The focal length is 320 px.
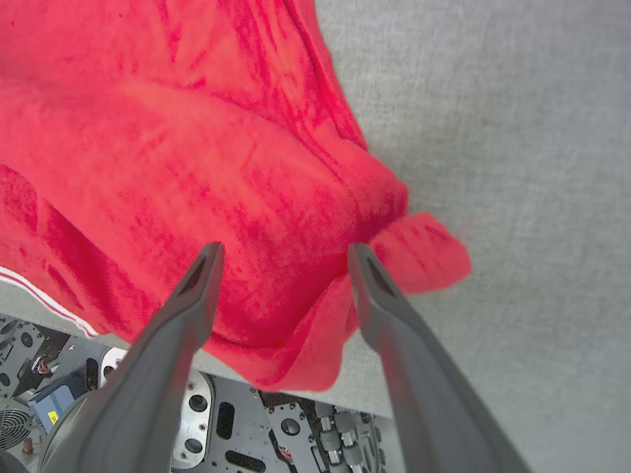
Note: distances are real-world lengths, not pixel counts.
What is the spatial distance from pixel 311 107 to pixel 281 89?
0.02 meters

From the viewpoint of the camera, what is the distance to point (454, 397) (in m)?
0.06

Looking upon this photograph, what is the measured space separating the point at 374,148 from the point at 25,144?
0.16m

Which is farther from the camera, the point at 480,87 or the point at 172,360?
the point at 480,87

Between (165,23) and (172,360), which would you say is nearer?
(172,360)

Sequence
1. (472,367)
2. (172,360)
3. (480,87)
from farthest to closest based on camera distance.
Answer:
(472,367) > (480,87) > (172,360)

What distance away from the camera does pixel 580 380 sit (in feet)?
0.54

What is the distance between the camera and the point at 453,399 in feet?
0.21

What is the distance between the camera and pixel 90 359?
0.46m

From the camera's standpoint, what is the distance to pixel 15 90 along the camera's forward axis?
12.9cm

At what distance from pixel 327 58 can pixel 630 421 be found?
22.8cm

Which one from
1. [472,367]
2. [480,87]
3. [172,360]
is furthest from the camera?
[472,367]

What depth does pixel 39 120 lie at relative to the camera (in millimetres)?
129

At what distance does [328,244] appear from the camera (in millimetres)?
143

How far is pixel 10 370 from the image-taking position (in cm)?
45.1

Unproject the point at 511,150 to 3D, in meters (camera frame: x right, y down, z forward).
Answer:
(0.081, -0.036, 0.141)

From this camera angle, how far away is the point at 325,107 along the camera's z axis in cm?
14.2

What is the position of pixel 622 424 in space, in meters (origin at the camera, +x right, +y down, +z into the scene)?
(0.153, 0.093, 0.167)

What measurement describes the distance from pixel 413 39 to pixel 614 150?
0.304 ft

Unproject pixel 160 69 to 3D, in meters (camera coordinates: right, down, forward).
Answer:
(-0.073, -0.079, 0.143)

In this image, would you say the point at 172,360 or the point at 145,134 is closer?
the point at 172,360

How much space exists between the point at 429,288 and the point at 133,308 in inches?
6.18

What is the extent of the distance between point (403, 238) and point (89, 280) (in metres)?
0.17
